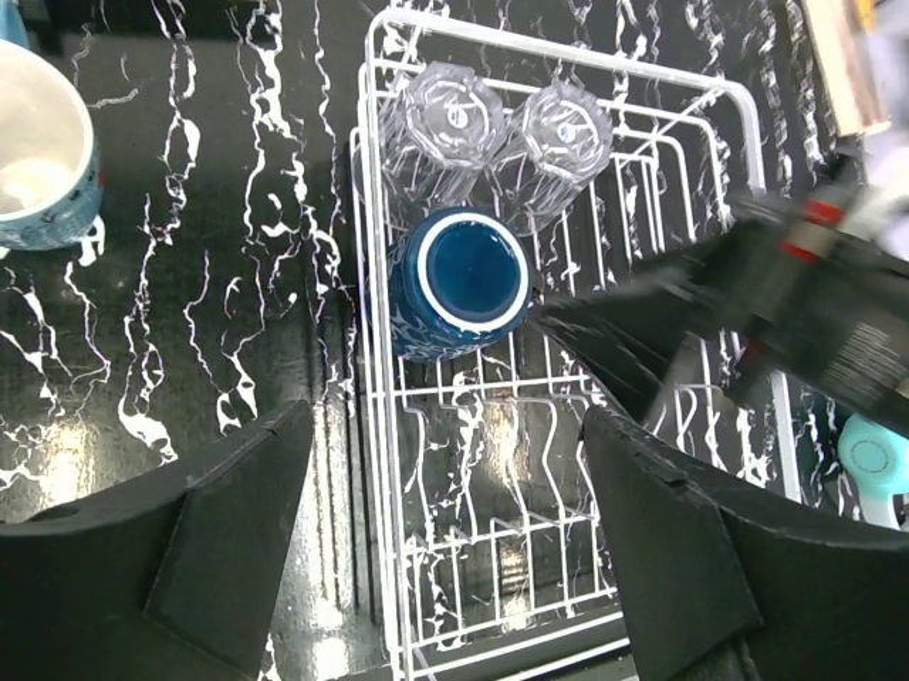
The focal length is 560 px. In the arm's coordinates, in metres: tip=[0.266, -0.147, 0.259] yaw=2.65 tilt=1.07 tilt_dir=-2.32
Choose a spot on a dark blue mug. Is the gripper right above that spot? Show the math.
Dark blue mug: pixel (459, 273)
Going straight down, the gripper lands at: (297, 420)
Offset right in the picture: about 0.069 m
Offset up in the picture: about 0.085 m
Picture right, in the arm's axes = (cos(yaw), sin(yaw)) = (cos(2.65), sin(2.65)) = (-0.882, 0.472)
Picture up, in the arm's axes = (-sin(yaw), cos(yaw)) = (-0.472, -0.882)
Move = offset right * picture right + offset up * picture up = 0.069 * (-0.882, 0.472) + 0.085 * (-0.472, -0.882) = (-0.101, -0.042) m
Target = tip + move = (0.266, -0.147) + (-0.101, -0.042) = (0.165, -0.189) m
Length of the move = sqrt((-0.101)^2 + (-0.042)^2) = 0.109 m
Lined up (within 0.02 m)? 0.109 >= 0.02, so no
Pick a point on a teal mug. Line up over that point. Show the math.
Teal mug: pixel (51, 178)
Going straight down, the gripper lands at: (297, 420)
Offset right in the picture: about -0.150 m
Offset up in the picture: about 0.139 m
Picture right, in the arm's axes = (cos(yaw), sin(yaw)) = (cos(2.65), sin(2.65)) = (-0.882, 0.472)
Picture up, in the arm's axes = (-sin(yaw), cos(yaw)) = (-0.472, -0.882)
Move = offset right * picture right + offset up * picture up = -0.150 * (-0.882, 0.472) + 0.139 * (-0.472, -0.882) = (0.067, -0.193) m
Target = tip + move = (0.266, -0.147) + (0.067, -0.193) = (0.333, -0.340) m
Length of the move = sqrt(0.067^2 + (-0.193)^2) = 0.204 m
Already lined up (within 0.02 m)? 0.204 >= 0.02, so no
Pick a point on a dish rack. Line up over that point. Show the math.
Dish rack: pixel (490, 538)
Going straight down, the gripper lands at: (297, 420)
Offset right in the picture: about 0.148 m
Offset up in the picture: about -0.086 m
Picture right, in the arm's axes = (cos(yaw), sin(yaw)) = (cos(2.65), sin(2.65)) = (-0.882, 0.472)
Picture up, in the arm's axes = (-sin(yaw), cos(yaw)) = (-0.472, -0.882)
Move = offset right * picture right + offset up * picture up = 0.148 * (-0.882, 0.472) + (-0.086) * (-0.472, -0.882) = (-0.090, 0.146) m
Target = tip + move = (0.266, -0.147) + (-0.090, 0.146) = (0.176, -0.001) m
Length of the move = sqrt((-0.090)^2 + 0.146^2) = 0.172 m
Already lined up (within 0.02 m)? 0.172 >= 0.02, so no
